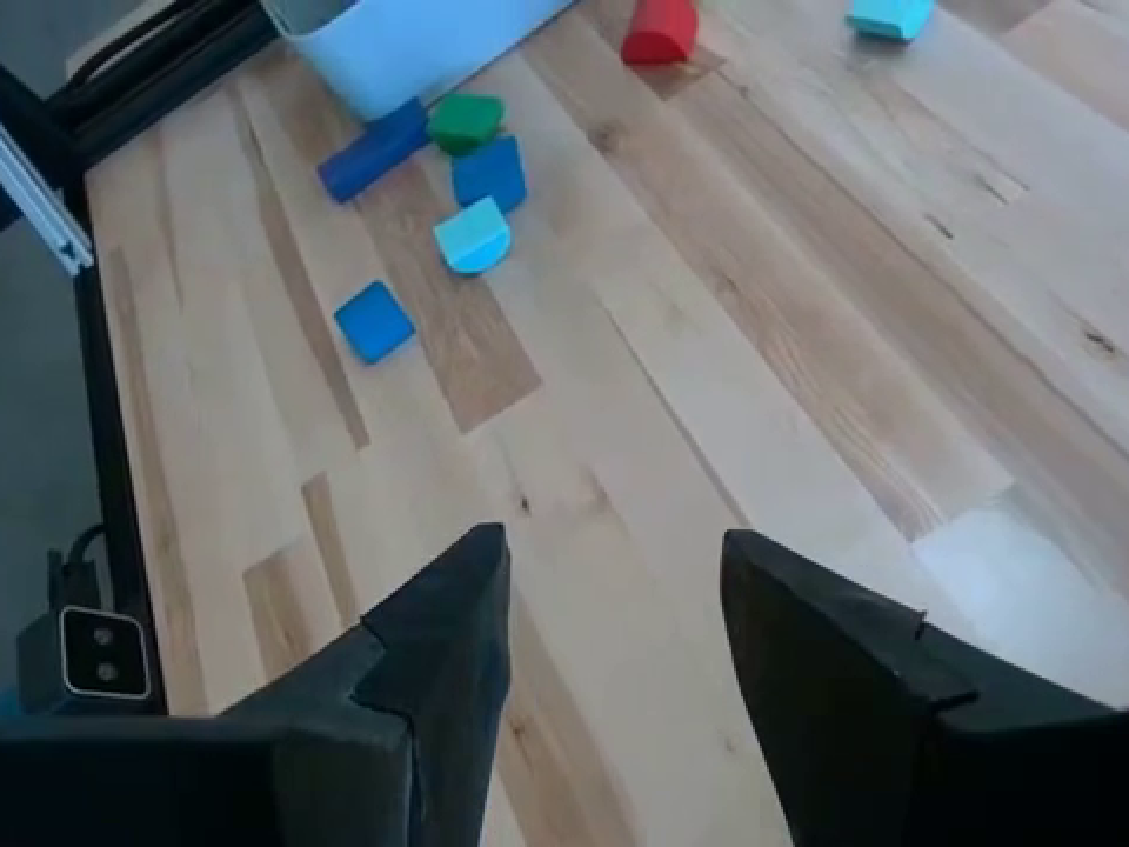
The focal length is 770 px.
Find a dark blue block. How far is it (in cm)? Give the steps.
Position in the image: (490, 168)
Edge pixels: (455, 184), (522, 171)
Span in the image = √((522 - 455)² + (184 - 171)²) = 68 px
Actual span ≈ 3.6 cm
Distance = focal length × actual span / span in the image = 770 × 3.6 / 68 = 40.8 cm
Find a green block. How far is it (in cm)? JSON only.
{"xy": [469, 114], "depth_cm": 43.2}
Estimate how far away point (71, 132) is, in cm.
59.0
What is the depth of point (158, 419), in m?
0.442
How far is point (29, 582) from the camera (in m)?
1.586
